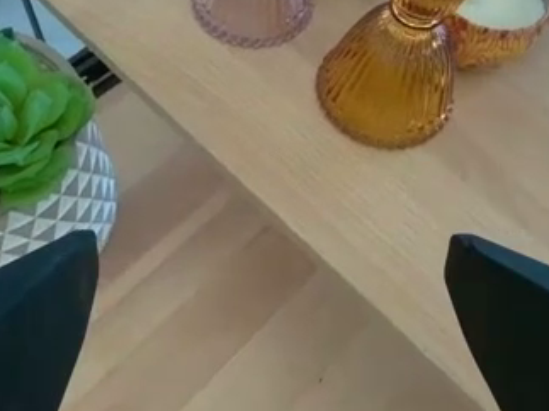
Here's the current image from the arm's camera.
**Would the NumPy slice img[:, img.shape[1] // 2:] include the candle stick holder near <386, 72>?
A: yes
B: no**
A

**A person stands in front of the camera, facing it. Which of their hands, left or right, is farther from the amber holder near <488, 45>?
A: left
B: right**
B

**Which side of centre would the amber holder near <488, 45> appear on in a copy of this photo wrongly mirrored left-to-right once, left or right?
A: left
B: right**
A

